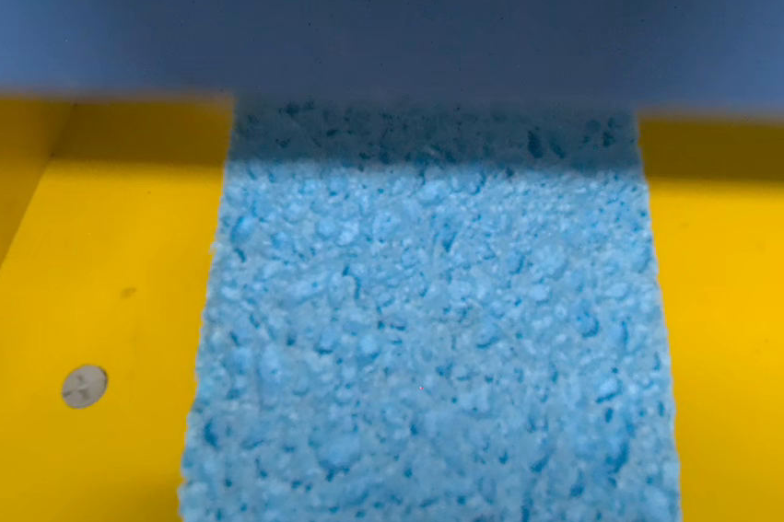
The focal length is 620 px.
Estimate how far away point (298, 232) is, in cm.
9.9
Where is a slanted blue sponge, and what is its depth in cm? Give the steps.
Pixel: (427, 494)
Endpoints: (185, 454), (675, 458)
Apparent size = √((675 - 185)² + (458 - 454)²) = 490 px
True size ≈ 7.0 cm
Depth = focal length · true size / apparent size = 620 · 7.0 / 490 = 8.9 cm
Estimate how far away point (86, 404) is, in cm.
14.0
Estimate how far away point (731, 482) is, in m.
0.135
